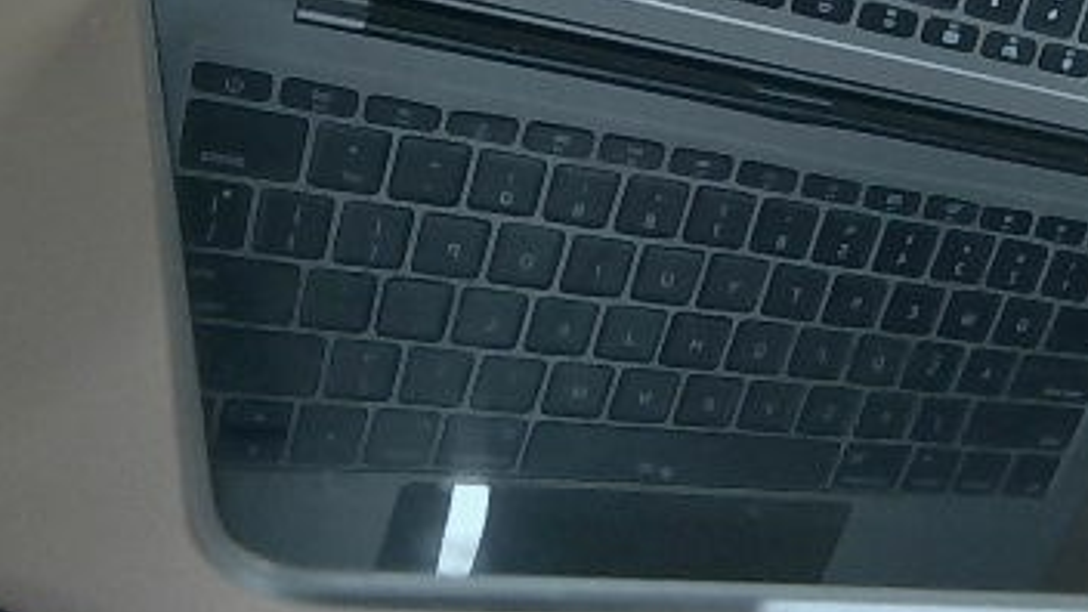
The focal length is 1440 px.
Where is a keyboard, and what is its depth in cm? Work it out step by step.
Pixel: (431, 289)
Edge pixels: (186, 257), (1085, 413)
Size in pixels = sqrt((1085 - 186)^2 + (413 - 257)^2) = 912 px
Physical size ≈ 12.4 cm
Depth = focal length * physical size / size in pixels = 1440 * 12.4 / 912 = 19.6 cm
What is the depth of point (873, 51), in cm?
36.0
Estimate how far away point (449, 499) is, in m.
0.135
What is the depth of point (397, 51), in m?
0.296
